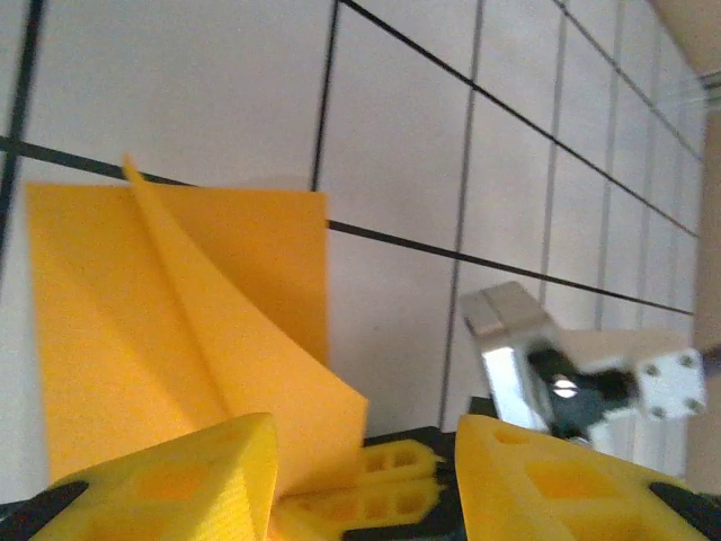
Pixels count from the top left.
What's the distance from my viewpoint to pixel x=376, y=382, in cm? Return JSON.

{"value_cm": 21}

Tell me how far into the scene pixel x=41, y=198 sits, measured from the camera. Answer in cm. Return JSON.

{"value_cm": 13}

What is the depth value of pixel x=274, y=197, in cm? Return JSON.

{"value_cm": 18}

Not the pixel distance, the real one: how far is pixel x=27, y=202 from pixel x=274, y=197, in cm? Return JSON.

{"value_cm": 8}

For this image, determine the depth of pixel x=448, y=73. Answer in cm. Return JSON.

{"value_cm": 24}

